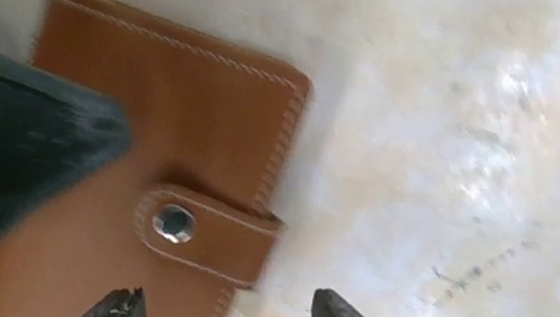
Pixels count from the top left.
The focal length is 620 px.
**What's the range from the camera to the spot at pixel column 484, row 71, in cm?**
I'd say 18.0cm.

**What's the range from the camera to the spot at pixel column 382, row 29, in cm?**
I'd say 17.9cm.

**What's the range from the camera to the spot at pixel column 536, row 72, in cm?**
I'd say 17.9cm.

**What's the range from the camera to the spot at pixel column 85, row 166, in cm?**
I'd say 14.2cm.

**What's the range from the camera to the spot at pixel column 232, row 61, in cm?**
I'd say 16.4cm.

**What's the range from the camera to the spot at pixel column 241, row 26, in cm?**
I'd say 18.0cm.

